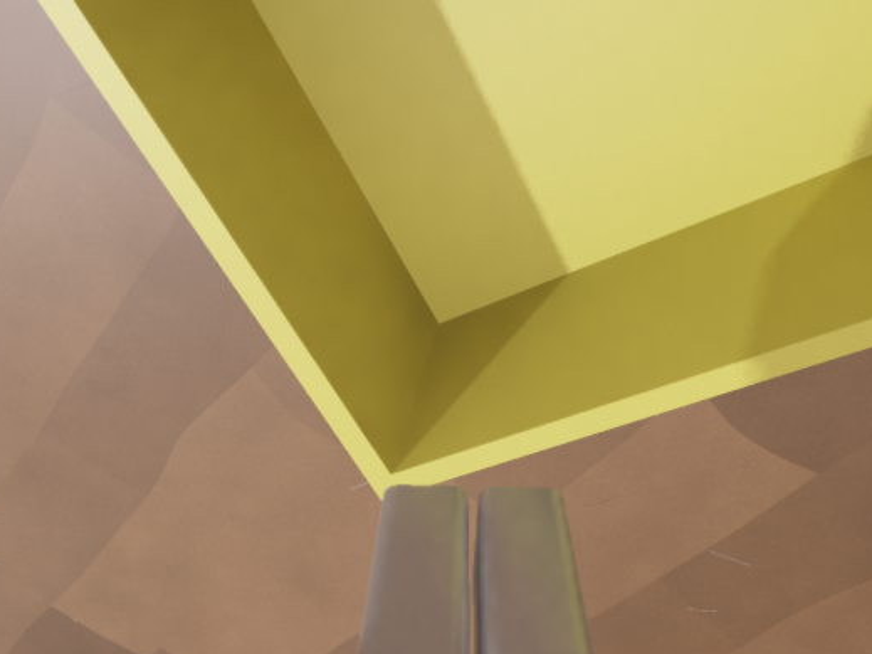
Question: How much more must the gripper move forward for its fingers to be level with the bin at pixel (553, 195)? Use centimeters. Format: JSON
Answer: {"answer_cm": 10.1}

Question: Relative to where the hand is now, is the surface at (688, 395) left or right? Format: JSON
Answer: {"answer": "right"}

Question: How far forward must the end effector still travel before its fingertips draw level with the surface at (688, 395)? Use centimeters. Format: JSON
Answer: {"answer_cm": 4.2}

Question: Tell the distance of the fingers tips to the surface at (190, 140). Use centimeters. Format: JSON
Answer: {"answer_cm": 7.9}

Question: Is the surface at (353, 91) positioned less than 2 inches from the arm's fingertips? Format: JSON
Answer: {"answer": false}

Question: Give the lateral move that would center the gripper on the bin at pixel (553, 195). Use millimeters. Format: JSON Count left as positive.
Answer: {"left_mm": -18}

